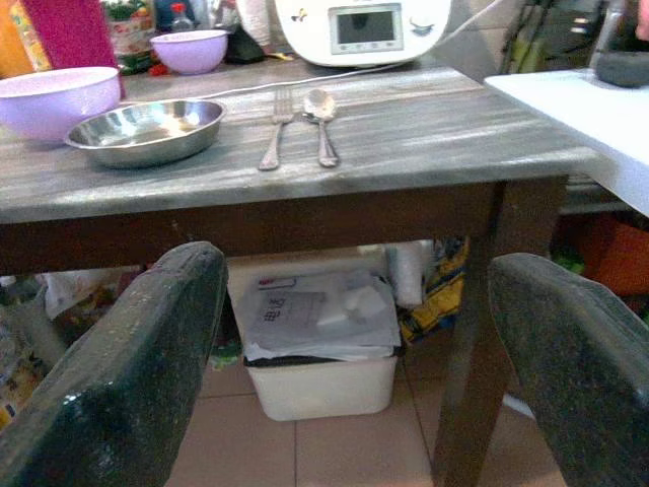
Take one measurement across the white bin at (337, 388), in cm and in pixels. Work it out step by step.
Physical size ≈ 30.8 cm
Opposite edges: (256, 395), (393, 384)
Size in pixels = sqrt((393 - 256)^2 + (395 - 384)^2) = 137 px
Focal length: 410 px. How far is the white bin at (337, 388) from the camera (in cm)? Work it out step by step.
Distance = focal length * physical size / size in pixels = 410 * 30.8 / 137 = 92.2 cm
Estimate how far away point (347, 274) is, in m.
0.95
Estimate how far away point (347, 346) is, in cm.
81.0
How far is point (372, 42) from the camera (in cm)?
66.2
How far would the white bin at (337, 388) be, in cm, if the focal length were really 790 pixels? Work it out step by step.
Distance = focal length * physical size / size in pixels = 790 * 30.8 / 137 = 177.6 cm
